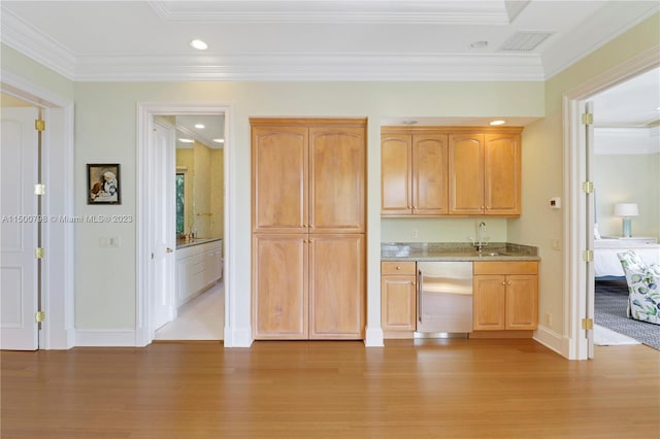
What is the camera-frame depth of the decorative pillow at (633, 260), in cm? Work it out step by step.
Opposite edges: (622, 269), (645, 264)
Actual span parallel to the image plane ≈ 31.7 cm
Apparent span = √((645 - 622)² + (269 - 264)²) = 24 px
Focal length ≈ 320 px
Depth = focal length · actual span / apparent span = 320 · 31.7 / 24 = 422.7 cm
